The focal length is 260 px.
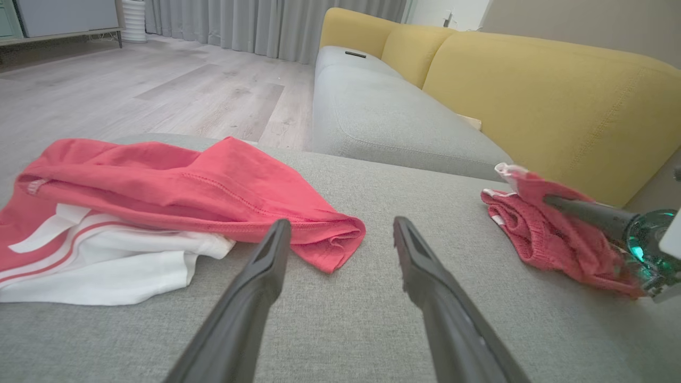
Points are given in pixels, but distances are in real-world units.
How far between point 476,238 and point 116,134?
52.78 inches

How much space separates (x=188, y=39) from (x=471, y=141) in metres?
3.758

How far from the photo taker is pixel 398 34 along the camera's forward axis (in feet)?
6.986

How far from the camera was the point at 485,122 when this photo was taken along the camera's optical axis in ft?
3.194

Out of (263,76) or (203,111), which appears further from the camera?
(263,76)

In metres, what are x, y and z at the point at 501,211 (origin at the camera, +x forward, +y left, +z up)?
(0.323, -0.202, -0.011)

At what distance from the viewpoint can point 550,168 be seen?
0.699 meters

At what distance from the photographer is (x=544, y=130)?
72.7 centimetres

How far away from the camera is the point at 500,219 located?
326 mm

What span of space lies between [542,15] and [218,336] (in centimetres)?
172.2

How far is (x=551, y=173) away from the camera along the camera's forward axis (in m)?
0.695

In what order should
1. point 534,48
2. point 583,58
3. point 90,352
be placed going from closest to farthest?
point 90,352 < point 583,58 < point 534,48

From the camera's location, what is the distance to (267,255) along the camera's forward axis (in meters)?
0.084

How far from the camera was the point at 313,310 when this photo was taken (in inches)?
7.49

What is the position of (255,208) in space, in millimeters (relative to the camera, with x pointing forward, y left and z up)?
(227, 75, -4)

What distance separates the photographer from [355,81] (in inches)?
40.97

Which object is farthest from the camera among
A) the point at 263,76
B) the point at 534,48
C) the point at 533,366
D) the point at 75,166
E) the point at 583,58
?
the point at 263,76

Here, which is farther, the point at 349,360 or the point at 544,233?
the point at 544,233

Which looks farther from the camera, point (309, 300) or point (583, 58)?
point (583, 58)

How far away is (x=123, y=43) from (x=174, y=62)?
717mm

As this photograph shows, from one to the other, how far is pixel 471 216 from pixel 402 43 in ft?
6.914

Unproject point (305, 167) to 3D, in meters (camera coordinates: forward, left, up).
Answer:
(0.368, 0.050, 0.050)

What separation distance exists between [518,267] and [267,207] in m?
0.264
